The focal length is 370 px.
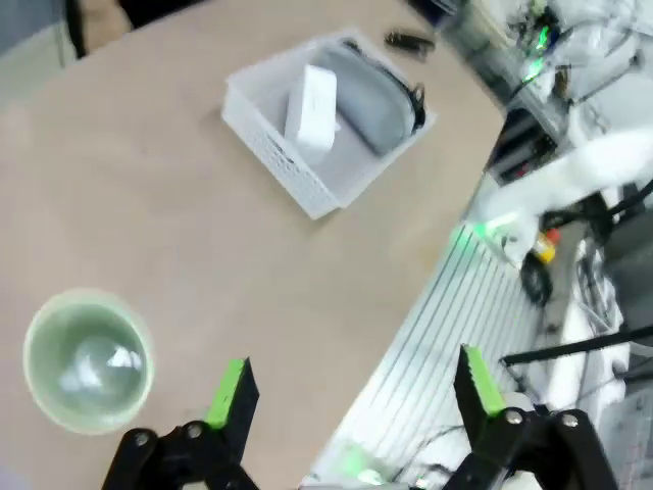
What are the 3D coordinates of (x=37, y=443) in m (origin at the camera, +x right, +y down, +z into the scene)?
(-0.291, 0.193, 0.250)

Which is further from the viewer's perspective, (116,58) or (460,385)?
(116,58)

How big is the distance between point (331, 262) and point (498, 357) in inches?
22.72

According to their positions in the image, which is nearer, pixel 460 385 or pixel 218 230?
pixel 460 385

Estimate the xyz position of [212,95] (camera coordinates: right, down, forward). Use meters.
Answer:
(-0.159, -0.216, 0.469)

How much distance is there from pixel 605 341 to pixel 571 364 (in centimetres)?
41.6

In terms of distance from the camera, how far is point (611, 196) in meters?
1.46

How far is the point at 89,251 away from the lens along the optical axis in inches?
13.41

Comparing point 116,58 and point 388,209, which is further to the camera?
point 388,209

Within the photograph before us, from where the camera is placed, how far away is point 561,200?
2.400ft

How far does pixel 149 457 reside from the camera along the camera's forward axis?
3.33 inches

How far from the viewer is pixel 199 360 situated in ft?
1.21

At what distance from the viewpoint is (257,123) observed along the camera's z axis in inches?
16.54

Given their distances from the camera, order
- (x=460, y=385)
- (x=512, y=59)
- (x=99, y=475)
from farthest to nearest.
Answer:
(x=512, y=59)
(x=99, y=475)
(x=460, y=385)

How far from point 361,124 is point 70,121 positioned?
0.42 m

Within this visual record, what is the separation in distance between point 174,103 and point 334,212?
26.6 cm

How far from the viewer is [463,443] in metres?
0.68

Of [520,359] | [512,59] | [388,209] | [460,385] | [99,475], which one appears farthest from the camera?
[512,59]

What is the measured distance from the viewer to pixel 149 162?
40.1 centimetres

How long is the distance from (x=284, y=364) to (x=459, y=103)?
0.69 metres

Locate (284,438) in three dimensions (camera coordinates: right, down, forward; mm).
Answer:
(-49, 216, 387)

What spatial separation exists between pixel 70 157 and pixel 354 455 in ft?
2.00

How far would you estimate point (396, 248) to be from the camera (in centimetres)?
55.0
